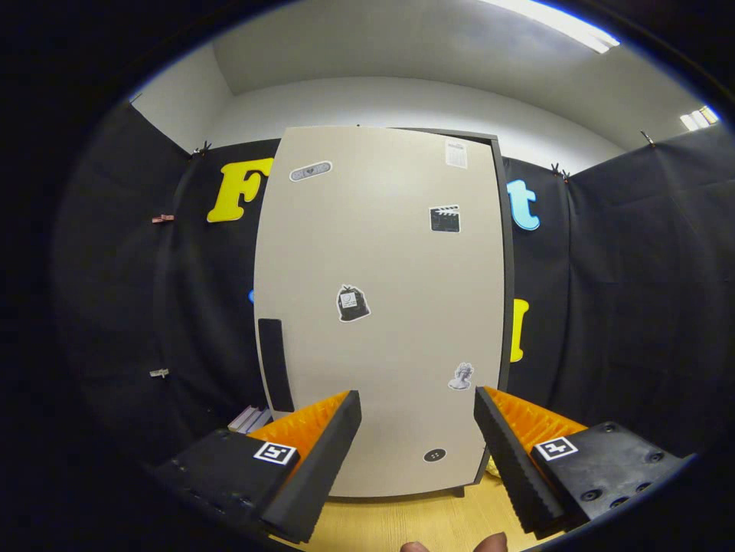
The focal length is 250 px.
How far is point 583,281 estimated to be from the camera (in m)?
0.72

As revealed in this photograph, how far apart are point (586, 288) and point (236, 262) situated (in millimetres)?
1338

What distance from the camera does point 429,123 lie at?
3.059ft

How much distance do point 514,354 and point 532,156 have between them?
106.0 cm

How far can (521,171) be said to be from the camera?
0.85 meters

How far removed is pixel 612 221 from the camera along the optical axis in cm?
58.9

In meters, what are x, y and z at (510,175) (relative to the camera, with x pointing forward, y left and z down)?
(0.853, -0.574, -0.502)

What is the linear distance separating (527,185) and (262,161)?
1121 millimetres

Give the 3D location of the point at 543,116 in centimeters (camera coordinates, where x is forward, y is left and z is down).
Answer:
(95.1, -100.0, -117.6)

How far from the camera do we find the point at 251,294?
0.82m

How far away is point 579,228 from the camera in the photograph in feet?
2.51

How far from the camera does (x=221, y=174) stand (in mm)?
865

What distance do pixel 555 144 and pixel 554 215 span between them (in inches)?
23.74

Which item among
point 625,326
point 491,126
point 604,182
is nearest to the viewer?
point 625,326

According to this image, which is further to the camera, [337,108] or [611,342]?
[337,108]

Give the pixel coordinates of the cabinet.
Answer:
(380, 307)

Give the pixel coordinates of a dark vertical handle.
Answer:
(275, 366)

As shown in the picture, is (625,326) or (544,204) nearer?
(625,326)

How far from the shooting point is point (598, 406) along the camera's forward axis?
498 millimetres
